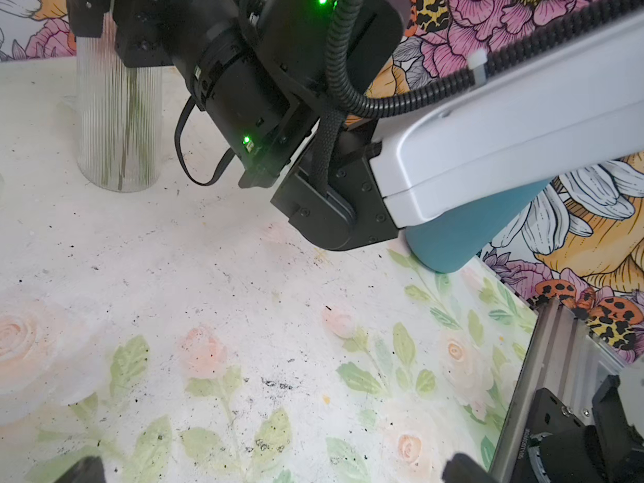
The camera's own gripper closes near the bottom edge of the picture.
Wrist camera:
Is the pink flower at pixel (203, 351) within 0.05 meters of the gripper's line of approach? Nope
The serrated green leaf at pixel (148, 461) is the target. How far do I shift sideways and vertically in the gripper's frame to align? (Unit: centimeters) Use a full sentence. Aligning the claw with the serrated green leaf at pixel (148, 461) in gripper coordinates takes 9.4 centimeters left and 14.7 centimeters down.
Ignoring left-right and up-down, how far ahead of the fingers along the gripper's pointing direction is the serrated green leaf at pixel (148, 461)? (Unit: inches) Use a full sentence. To be level with the serrated green leaf at pixel (148, 461), the gripper must still advance 4.7 inches.
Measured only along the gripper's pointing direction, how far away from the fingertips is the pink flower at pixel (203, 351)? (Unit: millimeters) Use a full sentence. Measured along the approach axis, the fingertips are short of the pink flower at pixel (203, 351) by 203 millimeters.
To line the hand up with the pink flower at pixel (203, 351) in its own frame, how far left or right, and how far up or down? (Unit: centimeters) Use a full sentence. To center the pink flower at pixel (203, 351) on the tool axis, the gripper moves 6.4 centimeters left and 11.6 centimeters down.
